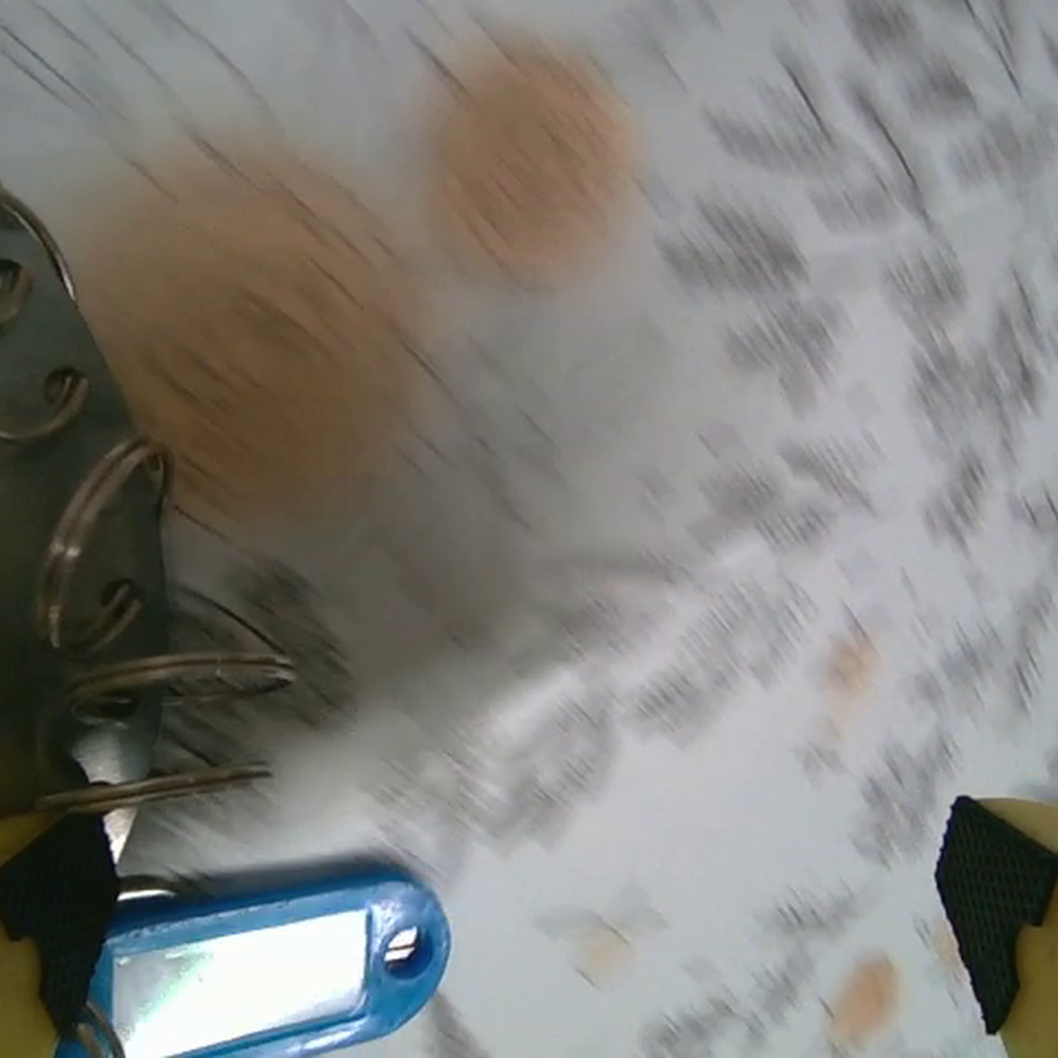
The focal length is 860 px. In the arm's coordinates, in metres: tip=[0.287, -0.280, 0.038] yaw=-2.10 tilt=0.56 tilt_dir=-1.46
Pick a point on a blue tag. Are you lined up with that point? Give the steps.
Blue tag: at (316, 968)
Spot straight below the gripper: (437, 766)
Offset right in the picture ≈ -0.018 m
Offset up in the picture ≈ -0.021 m
Picture right, in the arm's axes = (cos(yaw), sin(yaw)) = (cos(-2.10), sin(-2.10)) = (-0.505, -0.863)
Picture up, in the arm's axes = (-sin(yaw), cos(yaw)) = (0.863, -0.505)
Move = offset right · picture right + offset up · picture up = -0.018 · (-0.505, -0.863) + (-0.021) · (0.863, -0.505) = (-0.009, 0.026) m
New position = tip + move = (0.287, -0.280) + (-0.009, 0.026) = (0.278, -0.254) m
Length of the move = √((-0.009)² + 0.026²) = 0.028 m
Lined up (within 0.02 m)? 0.028 ≥ 0.02, so no
